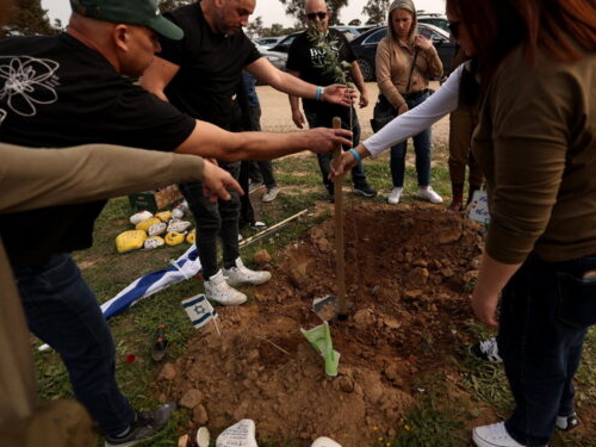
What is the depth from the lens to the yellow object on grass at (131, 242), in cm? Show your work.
Opposite edges: (115, 244), (146, 236)
True size across the view ≈ 33.6 cm
Size in pixels = √((146 - 115)² + (244 - 236)²) = 32 px
Focal length ≈ 420 px
Depth = focal length × true size / size in pixels = 420 × 33.6 / 32 = 441.0 cm
